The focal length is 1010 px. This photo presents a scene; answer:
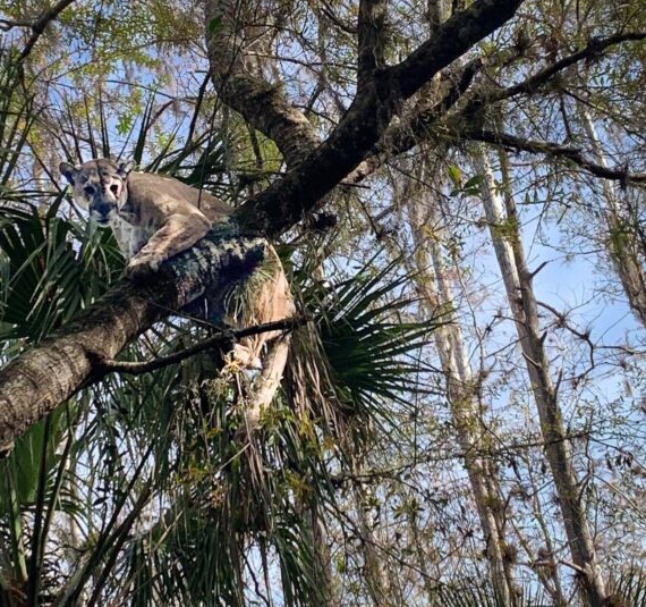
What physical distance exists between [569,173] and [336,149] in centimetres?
186

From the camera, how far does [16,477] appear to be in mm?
4562

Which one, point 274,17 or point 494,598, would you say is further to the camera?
point 494,598

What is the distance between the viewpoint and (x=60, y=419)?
466 centimetres

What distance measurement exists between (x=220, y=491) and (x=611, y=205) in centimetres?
308

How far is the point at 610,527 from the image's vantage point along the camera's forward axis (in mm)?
6795

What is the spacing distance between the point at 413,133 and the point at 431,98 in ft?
1.81

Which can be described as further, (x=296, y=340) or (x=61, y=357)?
(x=296, y=340)

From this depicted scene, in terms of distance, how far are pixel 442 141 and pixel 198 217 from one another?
4.05ft

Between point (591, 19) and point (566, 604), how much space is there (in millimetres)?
3190

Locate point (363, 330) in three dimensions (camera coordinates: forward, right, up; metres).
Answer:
(5.38, 0.21, -0.14)

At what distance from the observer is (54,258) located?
4.56 m

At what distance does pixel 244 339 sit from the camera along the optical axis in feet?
13.7

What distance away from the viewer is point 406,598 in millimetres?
4523

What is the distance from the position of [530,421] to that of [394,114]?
5.41 m

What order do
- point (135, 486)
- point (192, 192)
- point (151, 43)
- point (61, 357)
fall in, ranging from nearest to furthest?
point (61, 357), point (135, 486), point (192, 192), point (151, 43)

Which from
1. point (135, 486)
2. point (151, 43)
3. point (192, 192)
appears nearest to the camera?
point (135, 486)

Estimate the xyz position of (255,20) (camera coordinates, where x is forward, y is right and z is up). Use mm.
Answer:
(4616, -310, 1293)

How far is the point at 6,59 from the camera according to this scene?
614 cm

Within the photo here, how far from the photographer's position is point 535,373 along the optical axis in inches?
305

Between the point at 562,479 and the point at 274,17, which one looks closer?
the point at 274,17

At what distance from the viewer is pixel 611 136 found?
7470 mm

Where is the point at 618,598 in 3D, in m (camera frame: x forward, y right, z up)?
(6.32, 1.78, -1.79)
